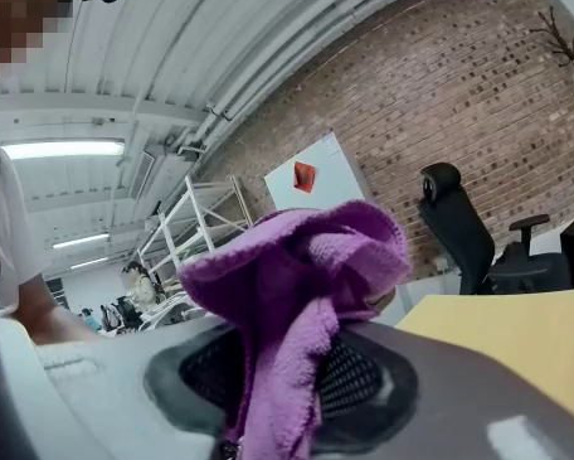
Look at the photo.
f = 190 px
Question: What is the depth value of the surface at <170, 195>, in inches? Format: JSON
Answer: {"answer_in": 117.2}

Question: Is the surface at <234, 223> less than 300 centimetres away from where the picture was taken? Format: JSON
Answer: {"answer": true}

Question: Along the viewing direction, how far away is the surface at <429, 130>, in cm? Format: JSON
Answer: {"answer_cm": 106.8}

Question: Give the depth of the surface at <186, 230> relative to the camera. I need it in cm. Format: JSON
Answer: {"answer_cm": 302.9}

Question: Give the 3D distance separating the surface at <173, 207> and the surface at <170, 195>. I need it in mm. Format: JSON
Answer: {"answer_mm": 427}

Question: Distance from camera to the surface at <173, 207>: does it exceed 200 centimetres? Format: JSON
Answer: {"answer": true}

